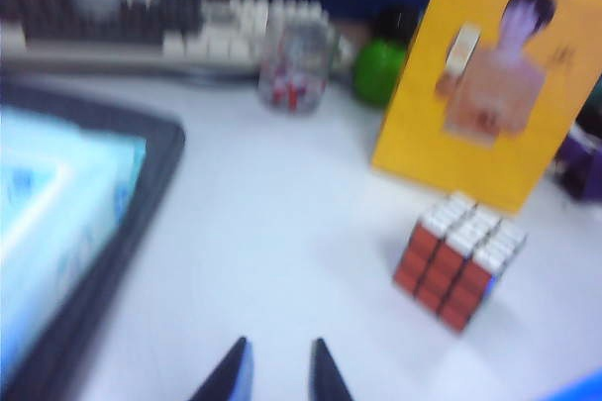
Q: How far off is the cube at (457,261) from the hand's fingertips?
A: 212 millimetres in a straight line.
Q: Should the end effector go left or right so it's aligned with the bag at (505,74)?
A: Easy: right.
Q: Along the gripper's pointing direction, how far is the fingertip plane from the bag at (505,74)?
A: Something like 301 millimetres.
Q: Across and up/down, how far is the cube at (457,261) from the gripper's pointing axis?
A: It's 91 millimetres to the right and 112 millimetres down.
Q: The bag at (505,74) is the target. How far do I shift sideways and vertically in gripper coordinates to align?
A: To line the gripper up with the bag at (505,74) in its own frame, it should move 156 millimetres to the right and 37 millimetres down.
